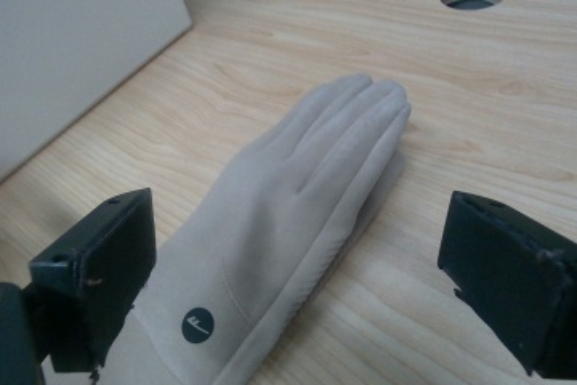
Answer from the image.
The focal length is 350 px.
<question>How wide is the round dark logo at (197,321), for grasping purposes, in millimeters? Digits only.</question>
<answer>15</answer>
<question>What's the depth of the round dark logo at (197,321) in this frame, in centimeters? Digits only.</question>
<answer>16.2</answer>
